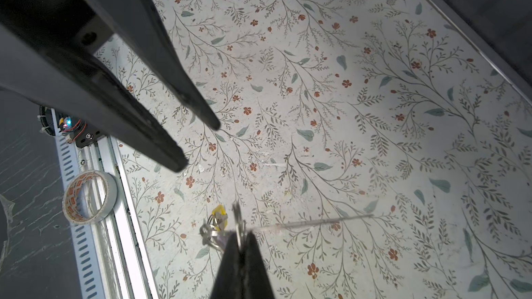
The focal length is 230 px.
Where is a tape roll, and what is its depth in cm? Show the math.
Position in the image: (69, 202)
Edges: (63, 197), (116, 197)
Apparent size = 116 - 63 = 53 px
Real size: about 9.9 cm
Distance = focal length * real size / apparent size = 230 * 9.9 / 53 = 43.0 cm
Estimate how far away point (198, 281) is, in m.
0.38
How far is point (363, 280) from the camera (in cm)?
35.3
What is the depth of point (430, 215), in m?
0.37
